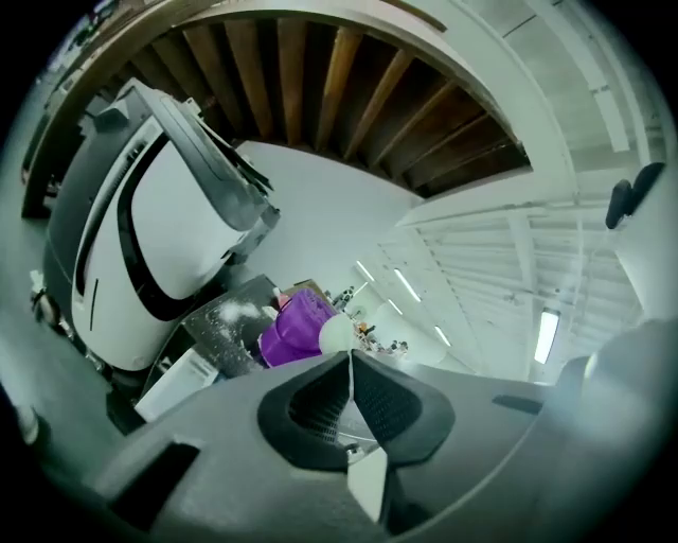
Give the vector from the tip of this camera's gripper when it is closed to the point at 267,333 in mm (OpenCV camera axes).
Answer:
(-180, 83, 215)

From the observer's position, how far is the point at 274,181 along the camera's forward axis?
53.49 inches

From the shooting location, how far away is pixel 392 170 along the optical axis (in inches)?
57.04

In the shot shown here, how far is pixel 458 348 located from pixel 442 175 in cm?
558.0

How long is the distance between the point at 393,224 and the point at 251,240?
1442 mm

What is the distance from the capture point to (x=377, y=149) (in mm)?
1174

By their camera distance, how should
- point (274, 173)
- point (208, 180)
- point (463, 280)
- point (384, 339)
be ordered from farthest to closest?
point (384, 339)
point (463, 280)
point (274, 173)
point (208, 180)

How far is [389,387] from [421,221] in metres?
2.21

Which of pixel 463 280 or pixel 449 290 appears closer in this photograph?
pixel 463 280

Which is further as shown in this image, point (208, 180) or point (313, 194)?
point (313, 194)

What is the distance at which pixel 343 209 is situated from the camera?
61.51 inches

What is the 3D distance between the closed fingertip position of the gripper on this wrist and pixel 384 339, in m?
6.83

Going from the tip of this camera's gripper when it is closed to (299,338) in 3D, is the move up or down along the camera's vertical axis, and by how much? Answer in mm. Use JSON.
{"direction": "down", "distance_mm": 77}

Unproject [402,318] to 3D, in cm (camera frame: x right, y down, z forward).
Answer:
(240.2, 194.0, 638.0)

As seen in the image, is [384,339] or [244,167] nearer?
[244,167]

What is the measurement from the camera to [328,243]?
1.61 metres

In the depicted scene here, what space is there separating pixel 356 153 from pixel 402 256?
263.3 centimetres

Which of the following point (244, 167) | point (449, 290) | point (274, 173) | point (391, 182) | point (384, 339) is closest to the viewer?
point (244, 167)

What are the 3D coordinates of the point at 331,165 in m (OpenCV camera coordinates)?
(-0.138, -1.075, 1.439)

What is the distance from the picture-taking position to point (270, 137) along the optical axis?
4.007ft

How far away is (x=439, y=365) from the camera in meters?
4.90

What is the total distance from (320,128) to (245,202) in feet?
3.74

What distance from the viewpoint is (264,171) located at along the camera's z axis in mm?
1313

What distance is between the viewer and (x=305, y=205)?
147.1 cm

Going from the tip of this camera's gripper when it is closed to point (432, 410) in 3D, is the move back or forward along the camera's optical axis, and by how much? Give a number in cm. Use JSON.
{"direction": "back", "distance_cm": 6.8}

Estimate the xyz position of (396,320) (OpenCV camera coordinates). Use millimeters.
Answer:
(2190, 2038, 6432)

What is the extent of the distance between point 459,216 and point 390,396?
1.84 m
